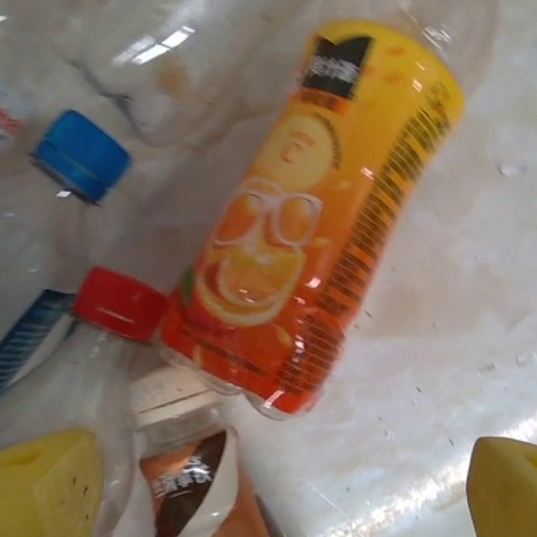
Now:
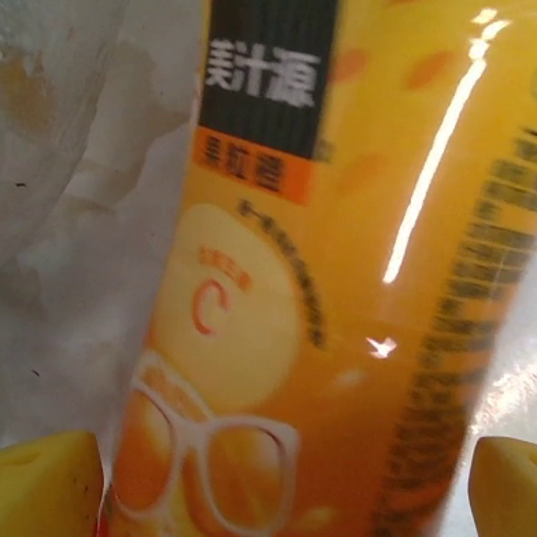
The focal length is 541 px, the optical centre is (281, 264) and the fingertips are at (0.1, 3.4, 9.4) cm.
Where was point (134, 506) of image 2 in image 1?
[230, 238]
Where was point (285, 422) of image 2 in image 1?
[317, 197]
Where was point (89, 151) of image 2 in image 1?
[206, 123]
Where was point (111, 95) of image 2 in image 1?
[227, 99]
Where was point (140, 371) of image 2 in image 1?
[243, 186]
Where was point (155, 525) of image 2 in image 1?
[243, 243]
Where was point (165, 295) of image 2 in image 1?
[265, 151]
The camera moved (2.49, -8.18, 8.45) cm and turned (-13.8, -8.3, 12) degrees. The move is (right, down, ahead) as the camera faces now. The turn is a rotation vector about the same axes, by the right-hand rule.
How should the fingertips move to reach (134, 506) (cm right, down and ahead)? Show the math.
Same point in image 1: (230, 238)
Lens distortion: small
Without the rotation = (230, 238) rotated by (13.8, 8.3, -12) degrees = (289, 108)
Disparity in y = 108 - 506 = -398 px
Pixels from centre = 108 - 264 = -156 px
Depth = (focal length * move down - pixels from centre * move ahead) / disparity = (541 * (-8.18) - (-156) * 8.45) / (-398) = (-4425.38 - (-1318.2)) / (-398) = -3107.18 / (-398) = 7.8 cm
Right of the camera = (x - centre x) * depth / focal length = (134 - 281) * 7.8 / 541 = -2.1 cm
Down from the camera = (y - centre y) * depth / focal length = (506 - 264) * 7.8 / 541 = 3.5 cm
Offset = (right, down, depth) - fingertips = (-2.1, 3.5, 7.8) - (0.1, 3.4, 9.4) = (-2.2, 0.1, -1.6) cm
Between the fingers? maybe
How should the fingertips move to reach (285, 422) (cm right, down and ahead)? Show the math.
Same point in image 1: (317, 197)
Lens distortion: small
Without the rotation = (317, 197) rotated by (13.8, 8.3, -12) degrees = (371, 41)
Disparity in y = 41 - 422 = -381 px
Pixels from centre = 41 - 264 = -223 px
Depth = (focal length * move down - pixels from centre * move ahead) / disparity = (541 * (-8.18) - (-223) * 8.45) / (-381) = (-4425.38 - (-1884.35)) / (-381) = -2541.03 / (-381) = 6.7 cm
Right of the camera = (x - centre x) * depth / focal length = (285 - 281) * 6.7 / 541 = 0.0 cm
Down from the camera = (y - centre y) * depth / focal length = (422 - 264) * 6.7 / 541 = 2.0 cm
Offset = (right, down, depth) - fingertips = (0.0, 2.0, 6.7) - (0.1, 3.4, 9.4) = (-0.1, -1.4, -2.7) cm
Between the fingers? no
